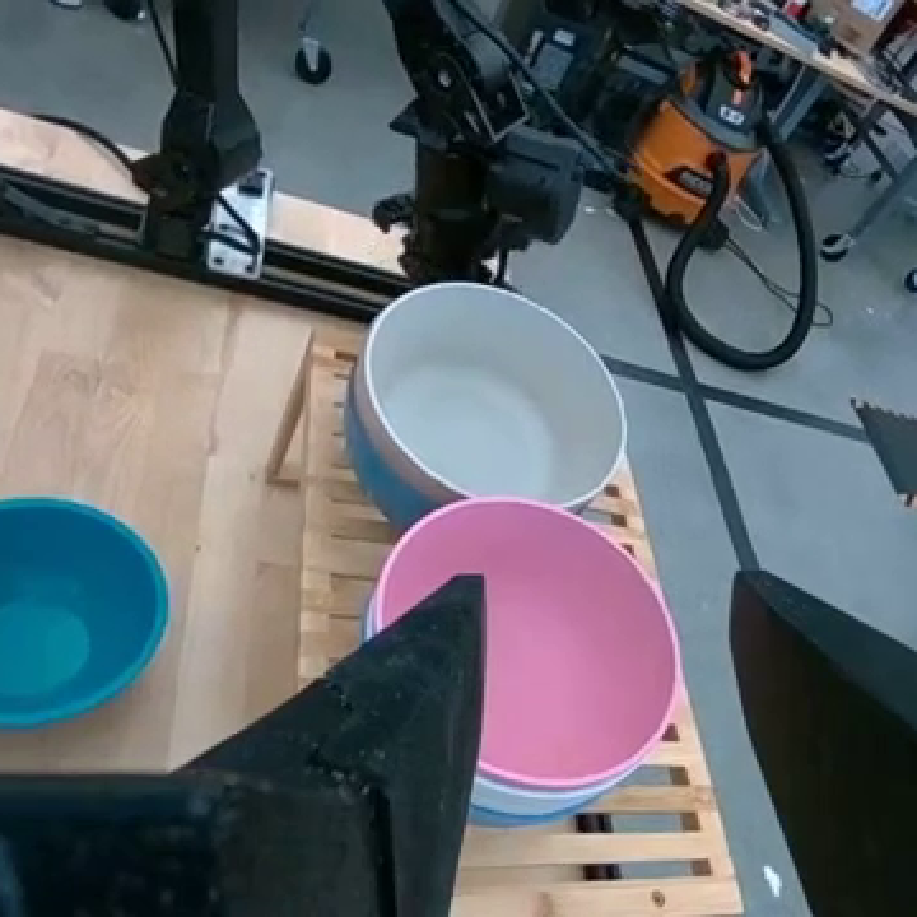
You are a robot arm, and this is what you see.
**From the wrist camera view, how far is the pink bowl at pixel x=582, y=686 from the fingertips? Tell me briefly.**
Roughly 32.3 cm.

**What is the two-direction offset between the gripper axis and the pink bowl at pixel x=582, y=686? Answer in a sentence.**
It's 1.8 cm to the right and 19.7 cm down.

